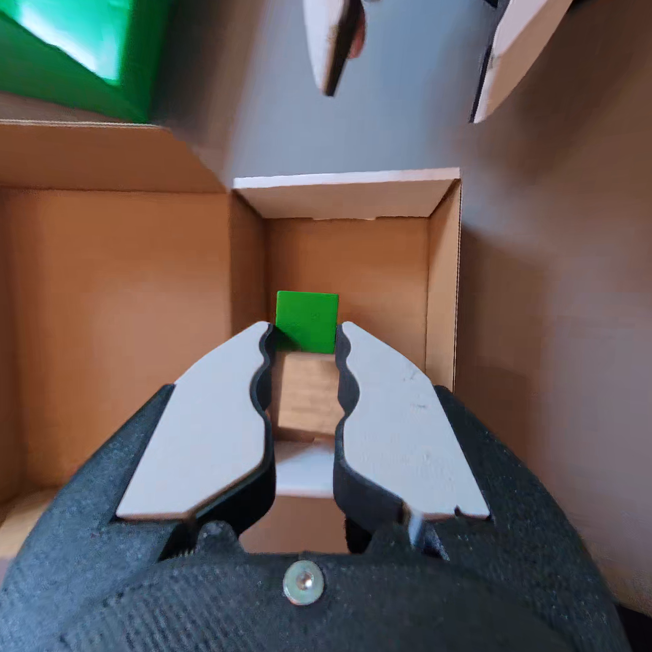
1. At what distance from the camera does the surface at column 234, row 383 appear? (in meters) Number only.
0.092
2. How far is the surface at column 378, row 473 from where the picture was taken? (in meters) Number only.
0.069
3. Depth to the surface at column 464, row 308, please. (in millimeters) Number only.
213
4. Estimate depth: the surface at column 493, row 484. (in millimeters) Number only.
68
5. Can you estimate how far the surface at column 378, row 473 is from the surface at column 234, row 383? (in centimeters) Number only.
4.6
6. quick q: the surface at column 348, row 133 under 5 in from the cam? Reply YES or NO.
NO
